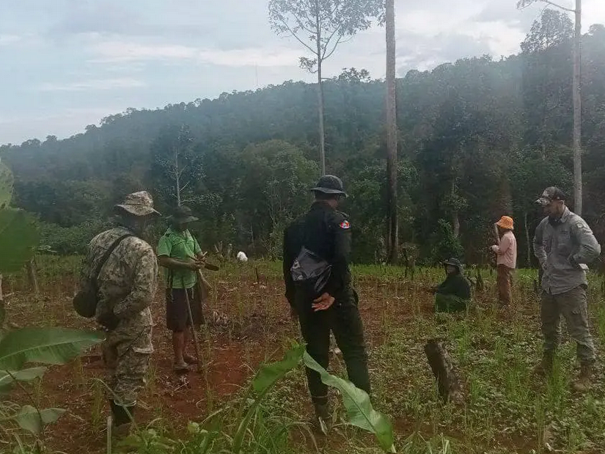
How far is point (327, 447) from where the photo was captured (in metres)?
2.97

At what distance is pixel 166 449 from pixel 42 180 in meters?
32.3

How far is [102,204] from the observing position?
30.2m

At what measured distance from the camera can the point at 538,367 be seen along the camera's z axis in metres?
5.50

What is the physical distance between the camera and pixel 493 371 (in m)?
5.41

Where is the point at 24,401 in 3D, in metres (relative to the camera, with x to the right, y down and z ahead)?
(-2.09, 1.31, 4.70)

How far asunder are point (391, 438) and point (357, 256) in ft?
83.5

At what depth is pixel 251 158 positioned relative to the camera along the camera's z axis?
34219 millimetres

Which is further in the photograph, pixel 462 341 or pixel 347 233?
pixel 462 341

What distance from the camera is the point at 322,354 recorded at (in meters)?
4.14

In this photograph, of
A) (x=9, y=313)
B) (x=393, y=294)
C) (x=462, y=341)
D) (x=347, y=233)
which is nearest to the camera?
(x=347, y=233)

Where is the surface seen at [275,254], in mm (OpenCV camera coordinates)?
(-741, 747, 16944)

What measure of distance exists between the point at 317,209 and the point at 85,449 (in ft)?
7.20

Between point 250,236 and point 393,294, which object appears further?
point 250,236

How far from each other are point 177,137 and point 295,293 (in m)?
29.5

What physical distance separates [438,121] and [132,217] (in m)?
24.5

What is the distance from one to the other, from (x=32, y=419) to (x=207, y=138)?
1684 inches

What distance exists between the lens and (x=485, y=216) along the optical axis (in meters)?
27.1

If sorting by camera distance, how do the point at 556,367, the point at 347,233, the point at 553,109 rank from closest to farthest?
the point at 347,233, the point at 556,367, the point at 553,109

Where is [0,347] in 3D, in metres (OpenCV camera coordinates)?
(-1.03, 0.41, 2.13)

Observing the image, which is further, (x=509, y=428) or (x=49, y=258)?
(x=49, y=258)

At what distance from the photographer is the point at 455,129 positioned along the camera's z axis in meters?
26.5

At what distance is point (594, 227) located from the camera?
27157mm
